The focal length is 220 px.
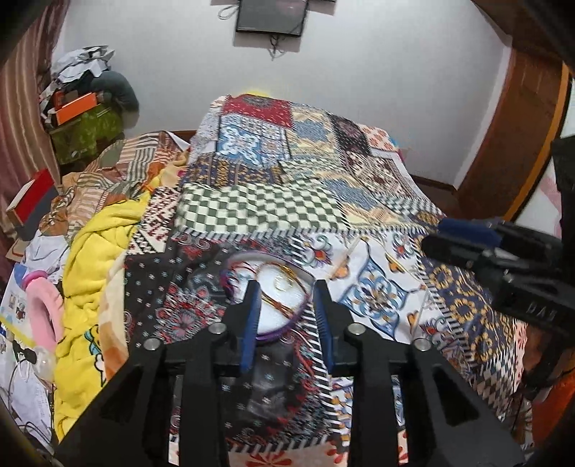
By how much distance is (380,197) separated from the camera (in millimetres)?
539

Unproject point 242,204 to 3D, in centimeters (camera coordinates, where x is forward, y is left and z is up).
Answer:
(32.5, 6.9, 4.1)

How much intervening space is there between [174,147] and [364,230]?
85.3cm

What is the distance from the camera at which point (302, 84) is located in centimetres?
121.7

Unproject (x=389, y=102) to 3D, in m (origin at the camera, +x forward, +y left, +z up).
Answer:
(1.307, -0.748, 0.954)

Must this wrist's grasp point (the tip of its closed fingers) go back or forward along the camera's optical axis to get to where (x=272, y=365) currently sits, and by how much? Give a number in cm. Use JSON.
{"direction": "forward", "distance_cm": 5.4}

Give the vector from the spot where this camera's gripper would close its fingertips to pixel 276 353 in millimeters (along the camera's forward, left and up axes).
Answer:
(66, 11, -87)

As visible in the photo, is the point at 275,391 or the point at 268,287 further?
the point at 268,287

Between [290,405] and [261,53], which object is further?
[261,53]

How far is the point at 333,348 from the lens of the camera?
7.2 centimetres

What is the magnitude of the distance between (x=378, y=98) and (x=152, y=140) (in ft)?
4.797

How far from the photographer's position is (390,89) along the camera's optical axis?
4.023 feet

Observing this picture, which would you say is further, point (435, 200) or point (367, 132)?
point (435, 200)

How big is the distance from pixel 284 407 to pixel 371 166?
70.5 centimetres

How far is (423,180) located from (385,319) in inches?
83.37

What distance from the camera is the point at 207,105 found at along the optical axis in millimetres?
1252

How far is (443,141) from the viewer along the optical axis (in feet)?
5.024

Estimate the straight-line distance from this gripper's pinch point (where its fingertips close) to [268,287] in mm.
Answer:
107

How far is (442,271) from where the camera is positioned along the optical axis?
0.283 m

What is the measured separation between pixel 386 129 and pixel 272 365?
1775 mm

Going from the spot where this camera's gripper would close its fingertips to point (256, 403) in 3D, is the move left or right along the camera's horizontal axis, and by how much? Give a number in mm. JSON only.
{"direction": "left", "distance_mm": 28}

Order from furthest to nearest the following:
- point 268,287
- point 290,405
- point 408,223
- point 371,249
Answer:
point 408,223 > point 371,249 > point 268,287 > point 290,405

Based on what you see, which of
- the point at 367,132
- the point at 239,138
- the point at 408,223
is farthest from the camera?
the point at 367,132

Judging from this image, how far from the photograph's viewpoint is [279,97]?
4.191ft

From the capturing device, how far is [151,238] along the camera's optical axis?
0.269 meters

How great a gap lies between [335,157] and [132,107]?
145.9cm

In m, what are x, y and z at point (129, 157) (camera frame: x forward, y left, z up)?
(0.727, 0.678, 0.319)
